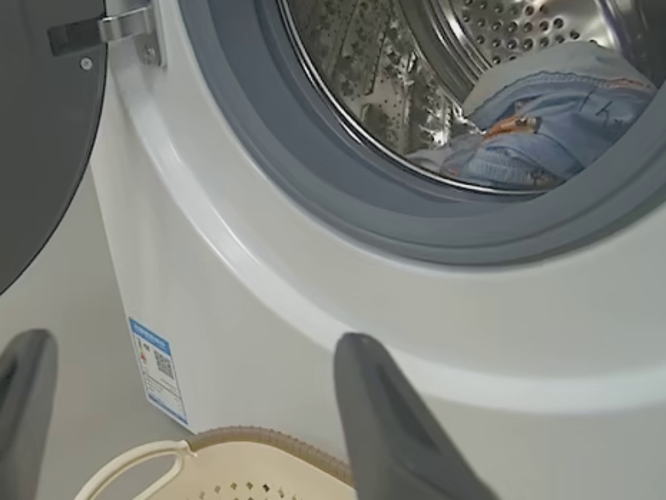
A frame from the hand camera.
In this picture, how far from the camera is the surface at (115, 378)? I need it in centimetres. 80.2
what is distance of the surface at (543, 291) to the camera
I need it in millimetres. 386
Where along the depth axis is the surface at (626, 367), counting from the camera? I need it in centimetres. 36.6
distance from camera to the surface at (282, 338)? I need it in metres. 0.510
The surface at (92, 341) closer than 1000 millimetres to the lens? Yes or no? Yes.
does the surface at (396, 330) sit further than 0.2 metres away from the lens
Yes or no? Yes.
